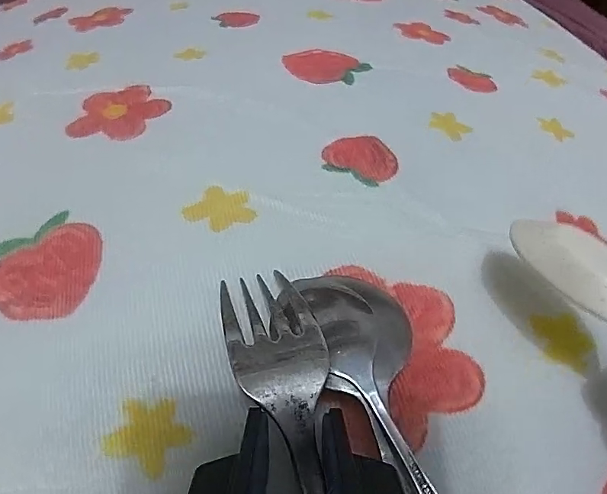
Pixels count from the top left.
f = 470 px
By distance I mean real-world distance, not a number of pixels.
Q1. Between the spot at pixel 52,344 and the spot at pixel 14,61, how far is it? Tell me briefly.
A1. It comes to 261 mm.

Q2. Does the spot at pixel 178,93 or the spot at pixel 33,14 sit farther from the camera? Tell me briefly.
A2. The spot at pixel 33,14, I'd say.

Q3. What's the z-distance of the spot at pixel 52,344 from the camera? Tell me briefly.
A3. The depth is 137 mm.

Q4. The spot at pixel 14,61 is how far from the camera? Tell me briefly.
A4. I'd estimate 283 mm.

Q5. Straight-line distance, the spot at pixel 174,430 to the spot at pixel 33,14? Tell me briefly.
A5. That's roughly 427 mm.

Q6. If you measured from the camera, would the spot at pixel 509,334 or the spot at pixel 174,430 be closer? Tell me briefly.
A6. the spot at pixel 174,430

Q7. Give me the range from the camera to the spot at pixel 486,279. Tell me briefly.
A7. It's roughly 170 mm from the lens.

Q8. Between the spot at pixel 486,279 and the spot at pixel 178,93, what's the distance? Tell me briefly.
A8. About 184 mm apart.

